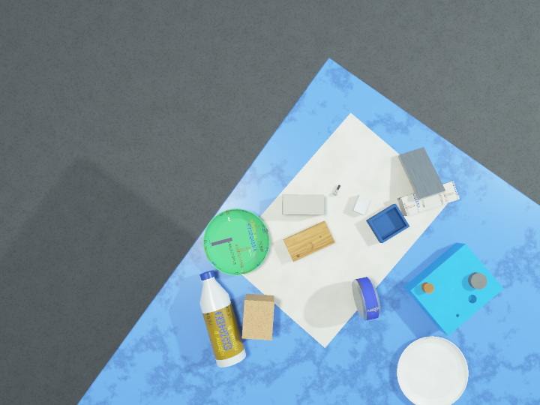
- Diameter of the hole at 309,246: 1.8 cm
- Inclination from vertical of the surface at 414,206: 90 deg
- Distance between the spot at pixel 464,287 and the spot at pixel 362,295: 22.9 cm
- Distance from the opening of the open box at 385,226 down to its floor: 1.6 cm
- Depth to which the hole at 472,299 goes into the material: 1.9 cm
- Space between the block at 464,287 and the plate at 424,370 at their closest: 1.2 cm
